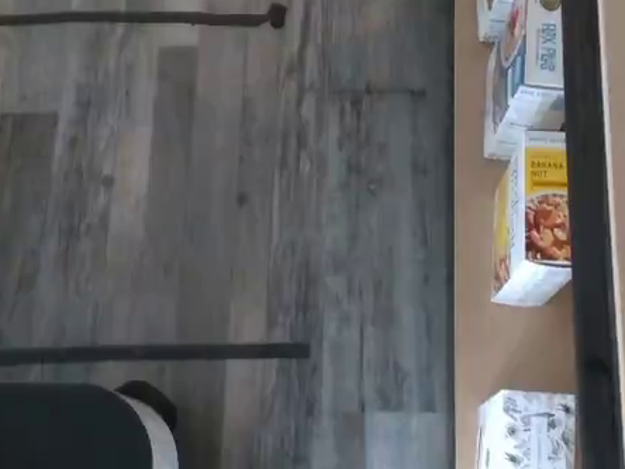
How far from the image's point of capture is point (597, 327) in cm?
34.5

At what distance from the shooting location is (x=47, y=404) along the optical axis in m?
0.710

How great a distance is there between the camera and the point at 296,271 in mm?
1072

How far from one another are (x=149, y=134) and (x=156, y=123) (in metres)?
0.018

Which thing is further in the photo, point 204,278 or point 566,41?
point 204,278

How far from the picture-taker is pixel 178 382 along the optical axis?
1042 mm

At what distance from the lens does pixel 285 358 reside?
104.0 cm

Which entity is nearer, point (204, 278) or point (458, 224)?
point (458, 224)

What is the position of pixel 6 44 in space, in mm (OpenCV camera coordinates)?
(-429, -266, 1201)

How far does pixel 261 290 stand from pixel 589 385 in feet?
2.418

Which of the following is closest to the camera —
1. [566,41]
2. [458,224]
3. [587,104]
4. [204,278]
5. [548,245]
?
[587,104]

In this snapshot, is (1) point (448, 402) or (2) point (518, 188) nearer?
(2) point (518, 188)

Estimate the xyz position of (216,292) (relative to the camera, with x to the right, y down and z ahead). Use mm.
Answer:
(-121, 72, 1071)

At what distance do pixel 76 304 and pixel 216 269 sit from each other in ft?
0.589

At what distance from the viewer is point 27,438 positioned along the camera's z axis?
2.305 feet

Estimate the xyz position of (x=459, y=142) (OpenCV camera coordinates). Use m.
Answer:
(0.180, -0.112, 1.032)

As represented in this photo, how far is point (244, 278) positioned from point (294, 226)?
93mm

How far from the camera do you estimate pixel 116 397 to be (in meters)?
0.713

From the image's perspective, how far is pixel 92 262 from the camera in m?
1.095

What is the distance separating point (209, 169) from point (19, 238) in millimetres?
259

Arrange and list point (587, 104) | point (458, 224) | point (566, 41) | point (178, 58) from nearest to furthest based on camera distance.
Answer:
point (587, 104) → point (566, 41) → point (458, 224) → point (178, 58)

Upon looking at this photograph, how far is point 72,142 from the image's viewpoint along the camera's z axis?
114.9 centimetres

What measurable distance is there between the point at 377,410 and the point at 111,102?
54.5 cm
